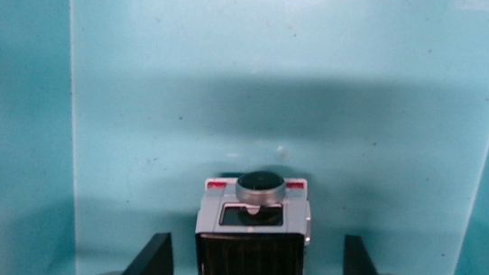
In the gripper frame, how far must I translate up or down so I'm aligned with the bin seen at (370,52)?
A. 9 cm down
B. 9 cm up
B. 9 cm up
Approach-axis distance from fingertips to the bin, please.
A. 1 cm
B. 2 cm
B. 2 cm
If the gripper were to line up with the bin, would it shift left or right?
A. left
B. right
B. right
